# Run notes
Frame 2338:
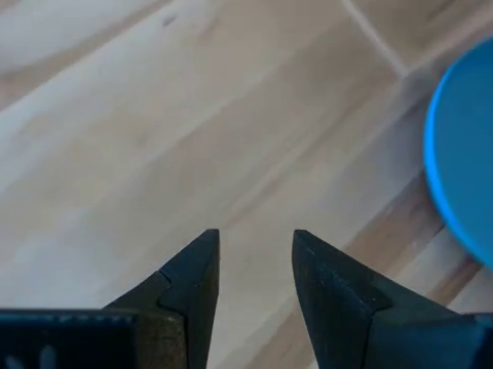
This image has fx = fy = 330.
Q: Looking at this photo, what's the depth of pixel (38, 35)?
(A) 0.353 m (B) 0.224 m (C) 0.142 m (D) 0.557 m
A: B
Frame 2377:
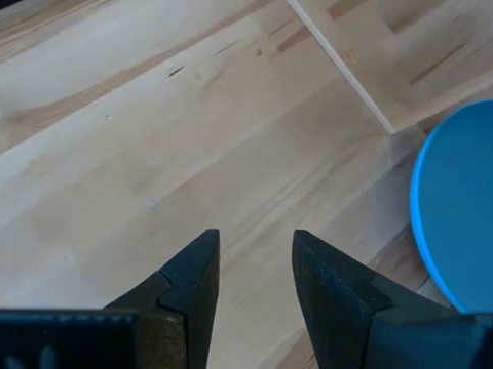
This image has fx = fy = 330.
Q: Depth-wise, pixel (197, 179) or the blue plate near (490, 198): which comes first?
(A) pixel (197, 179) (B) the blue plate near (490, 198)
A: A
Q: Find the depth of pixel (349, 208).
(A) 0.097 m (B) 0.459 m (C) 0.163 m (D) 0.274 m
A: D
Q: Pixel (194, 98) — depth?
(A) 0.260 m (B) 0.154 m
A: A
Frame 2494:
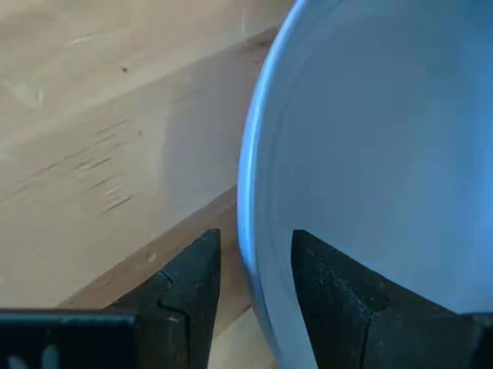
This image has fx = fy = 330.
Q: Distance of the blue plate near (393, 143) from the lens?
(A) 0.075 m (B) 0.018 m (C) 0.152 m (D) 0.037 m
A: C
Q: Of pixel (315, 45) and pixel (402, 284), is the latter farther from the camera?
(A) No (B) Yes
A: B
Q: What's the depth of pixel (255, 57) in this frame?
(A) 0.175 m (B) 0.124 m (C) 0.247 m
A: B
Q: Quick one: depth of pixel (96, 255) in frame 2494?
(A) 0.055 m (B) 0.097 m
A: B
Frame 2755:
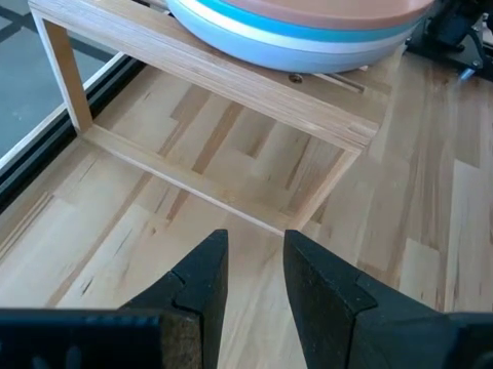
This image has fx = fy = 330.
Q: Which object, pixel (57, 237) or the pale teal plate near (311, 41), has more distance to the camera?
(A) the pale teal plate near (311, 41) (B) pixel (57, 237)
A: B
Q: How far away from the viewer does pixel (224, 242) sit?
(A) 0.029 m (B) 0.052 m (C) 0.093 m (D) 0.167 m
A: C
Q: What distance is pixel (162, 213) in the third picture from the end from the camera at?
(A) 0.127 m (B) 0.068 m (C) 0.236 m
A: C
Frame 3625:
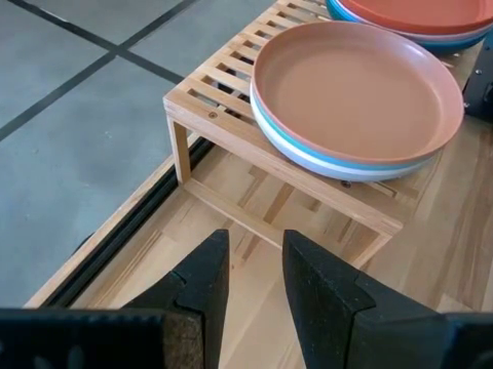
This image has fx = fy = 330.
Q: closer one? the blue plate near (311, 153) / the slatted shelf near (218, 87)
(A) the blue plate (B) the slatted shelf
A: A
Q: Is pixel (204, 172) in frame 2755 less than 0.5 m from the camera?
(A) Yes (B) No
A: A
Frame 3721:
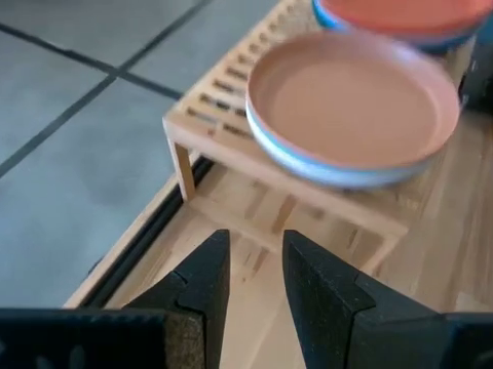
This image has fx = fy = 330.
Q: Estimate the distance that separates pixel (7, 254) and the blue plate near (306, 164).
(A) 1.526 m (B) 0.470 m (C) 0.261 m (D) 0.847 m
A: A
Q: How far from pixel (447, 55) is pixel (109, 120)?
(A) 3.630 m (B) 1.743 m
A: B
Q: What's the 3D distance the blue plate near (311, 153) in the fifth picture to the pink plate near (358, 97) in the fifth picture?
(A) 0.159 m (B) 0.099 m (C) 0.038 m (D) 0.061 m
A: B
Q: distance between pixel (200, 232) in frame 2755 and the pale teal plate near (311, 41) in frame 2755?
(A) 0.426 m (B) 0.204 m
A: B
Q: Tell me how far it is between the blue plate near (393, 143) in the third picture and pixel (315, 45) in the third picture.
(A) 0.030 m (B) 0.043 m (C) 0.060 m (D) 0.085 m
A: C
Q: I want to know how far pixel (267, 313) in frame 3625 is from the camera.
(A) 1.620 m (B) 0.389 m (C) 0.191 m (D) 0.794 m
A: B
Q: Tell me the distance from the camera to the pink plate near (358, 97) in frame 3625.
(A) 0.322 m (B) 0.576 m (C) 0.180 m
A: A
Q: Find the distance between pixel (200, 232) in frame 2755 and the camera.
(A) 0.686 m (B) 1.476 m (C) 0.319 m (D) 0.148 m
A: C
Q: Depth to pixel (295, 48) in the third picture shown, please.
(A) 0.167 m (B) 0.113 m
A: B
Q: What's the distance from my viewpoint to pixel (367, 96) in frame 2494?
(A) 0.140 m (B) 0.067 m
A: A
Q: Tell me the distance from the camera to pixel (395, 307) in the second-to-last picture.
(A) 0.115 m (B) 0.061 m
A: B
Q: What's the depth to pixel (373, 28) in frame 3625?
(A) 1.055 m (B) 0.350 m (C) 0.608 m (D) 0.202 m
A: B
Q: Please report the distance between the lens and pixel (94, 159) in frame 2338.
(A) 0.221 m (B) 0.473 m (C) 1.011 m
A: A
